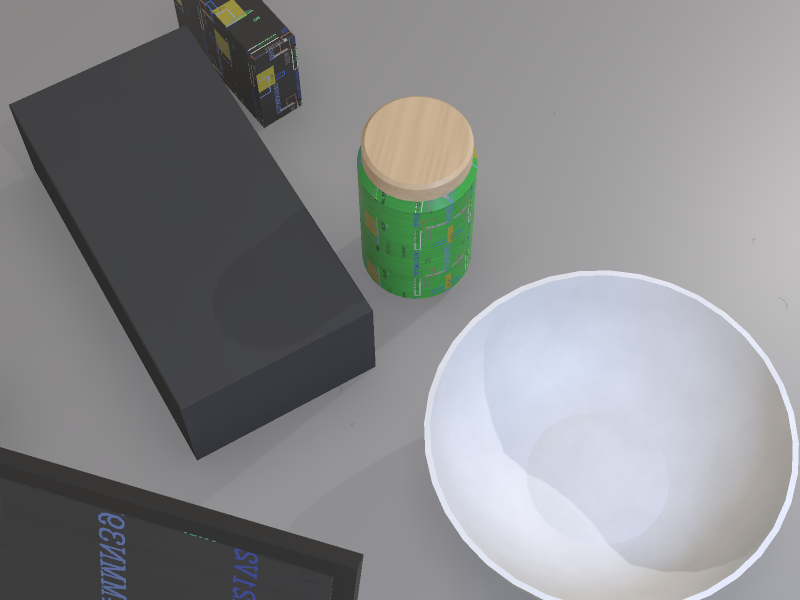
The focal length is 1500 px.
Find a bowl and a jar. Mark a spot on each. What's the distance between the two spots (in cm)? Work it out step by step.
Bowl: at (611, 440), depth: about 81.6 cm
Jar: at (416, 196), depth: about 76.5 cm
Gap in the image plane: about 16.7 cm
Depth gap = 81.6 - 76.5 = 5.1 cm
Distance = sqrt(gap in the image plane^2 + depth gap^2) = sqrt(16.7^2 + 5.1^2) = 17.5 cm
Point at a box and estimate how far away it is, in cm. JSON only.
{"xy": [247, 53], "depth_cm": 86.3}
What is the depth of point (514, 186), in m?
0.899
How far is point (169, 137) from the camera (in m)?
0.835
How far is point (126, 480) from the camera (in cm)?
81.1
